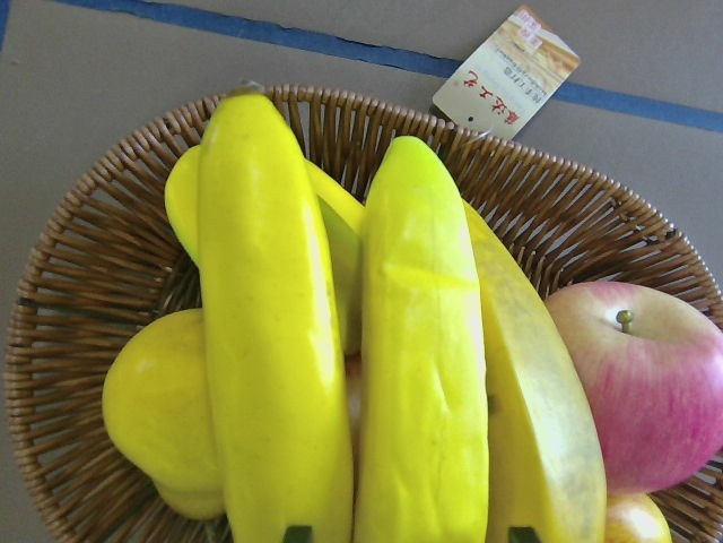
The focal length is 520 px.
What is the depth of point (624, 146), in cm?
27.0
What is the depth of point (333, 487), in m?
0.15
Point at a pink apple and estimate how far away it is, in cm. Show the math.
Pixel: (651, 378)
Endpoints: (623, 283), (687, 477)
Size in pixels = √((687 − 623)² + (477 − 283)²) = 204 px
Actual size ≈ 7.5 cm
Distance = focal length × actual size / size in pixels = 520 × 7.5 / 204 = 19.1 cm
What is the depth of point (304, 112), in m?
0.22
